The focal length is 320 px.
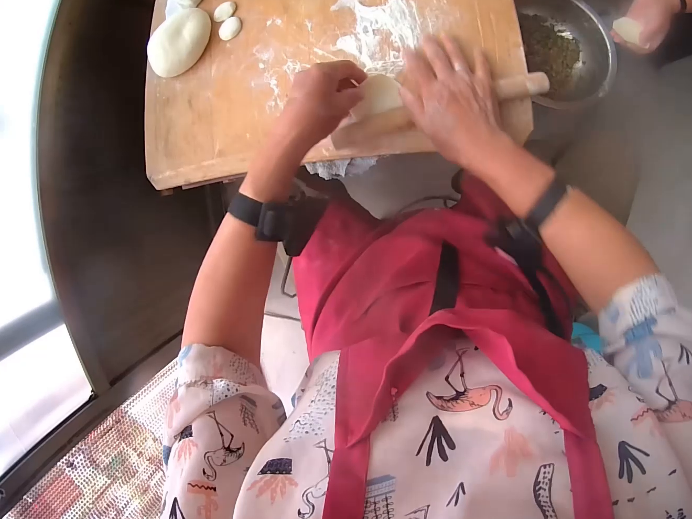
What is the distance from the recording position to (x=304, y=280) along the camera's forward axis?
1.567 feet

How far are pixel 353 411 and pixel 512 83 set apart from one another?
368 millimetres

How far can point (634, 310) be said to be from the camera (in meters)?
0.181

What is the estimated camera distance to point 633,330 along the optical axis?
0.168 meters

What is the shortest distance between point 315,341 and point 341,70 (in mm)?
337

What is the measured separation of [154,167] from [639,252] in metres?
0.682

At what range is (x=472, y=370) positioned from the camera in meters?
0.206

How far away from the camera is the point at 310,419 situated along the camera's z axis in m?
0.206

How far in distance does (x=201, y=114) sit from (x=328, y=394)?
0.437m

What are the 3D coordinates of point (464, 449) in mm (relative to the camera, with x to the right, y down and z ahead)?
(70, 119, 165)

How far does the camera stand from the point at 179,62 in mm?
386

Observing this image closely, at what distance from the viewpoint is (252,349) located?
31.0 cm

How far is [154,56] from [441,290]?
1.860 feet

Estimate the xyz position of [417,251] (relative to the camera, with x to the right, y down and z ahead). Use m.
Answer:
(0.093, -0.010, 0.414)

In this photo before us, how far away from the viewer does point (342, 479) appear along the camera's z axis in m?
0.153

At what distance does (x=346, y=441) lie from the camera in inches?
6.92

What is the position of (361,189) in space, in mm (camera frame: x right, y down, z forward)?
(44, -209, 953)
